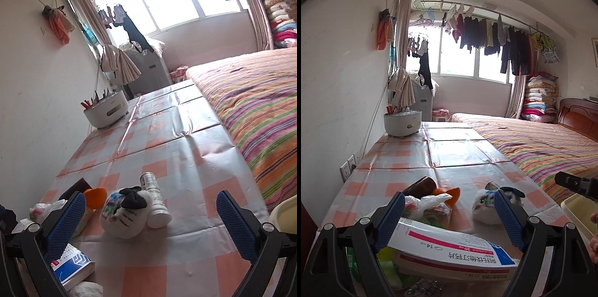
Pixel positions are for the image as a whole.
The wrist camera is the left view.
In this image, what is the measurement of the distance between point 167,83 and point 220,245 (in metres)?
2.171

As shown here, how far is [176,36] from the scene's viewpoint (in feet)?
6.994

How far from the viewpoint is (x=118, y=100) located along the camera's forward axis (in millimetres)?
739

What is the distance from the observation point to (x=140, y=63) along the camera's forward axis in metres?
1.906

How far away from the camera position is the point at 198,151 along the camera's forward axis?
32.3 cm

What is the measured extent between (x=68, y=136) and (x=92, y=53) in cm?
107.2

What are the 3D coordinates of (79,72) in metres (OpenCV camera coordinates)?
(-0.575, -0.633, 1.179)

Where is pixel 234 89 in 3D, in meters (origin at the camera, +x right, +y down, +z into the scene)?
(0.309, -0.214, 0.507)

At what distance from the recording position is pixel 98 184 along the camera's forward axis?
0.378 meters

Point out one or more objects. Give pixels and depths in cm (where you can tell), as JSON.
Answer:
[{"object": "striped bed", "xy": [295, 101]}, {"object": "white container", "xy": [106, 112], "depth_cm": 71.2}, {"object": "white bottle", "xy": [155, 200], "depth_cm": 22.2}, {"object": "toy", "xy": [125, 216], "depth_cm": 19.0}]

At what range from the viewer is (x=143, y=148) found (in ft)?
1.426

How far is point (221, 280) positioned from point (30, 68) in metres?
1.142

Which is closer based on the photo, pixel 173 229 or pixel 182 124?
pixel 173 229

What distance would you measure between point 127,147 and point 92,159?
0.129 m

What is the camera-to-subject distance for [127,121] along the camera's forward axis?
687 mm

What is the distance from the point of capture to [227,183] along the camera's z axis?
8.81 inches

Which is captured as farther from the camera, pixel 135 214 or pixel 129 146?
pixel 129 146

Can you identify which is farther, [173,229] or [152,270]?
[173,229]
